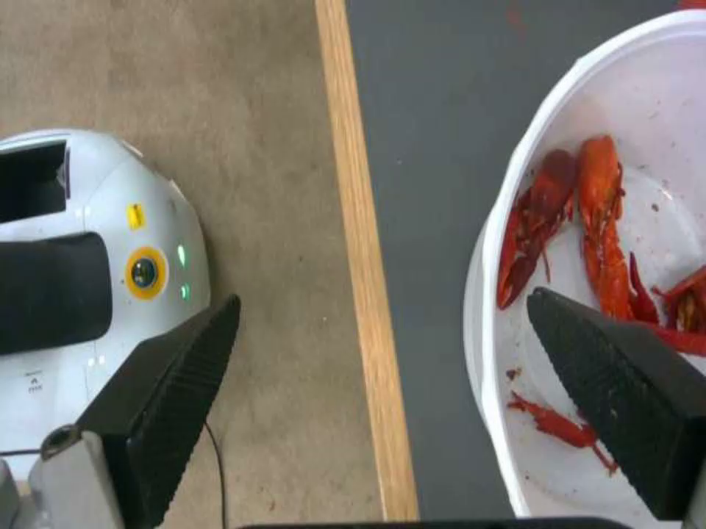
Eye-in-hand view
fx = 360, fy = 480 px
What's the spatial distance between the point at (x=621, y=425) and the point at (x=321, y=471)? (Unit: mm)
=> 990 mm.
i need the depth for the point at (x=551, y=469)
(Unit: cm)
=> 24.1 cm.
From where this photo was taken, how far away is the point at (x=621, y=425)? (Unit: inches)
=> 3.3 in.
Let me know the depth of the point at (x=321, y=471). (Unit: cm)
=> 98.0 cm.
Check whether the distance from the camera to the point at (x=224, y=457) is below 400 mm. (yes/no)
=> No.
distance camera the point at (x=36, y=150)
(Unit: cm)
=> 79.9 cm.
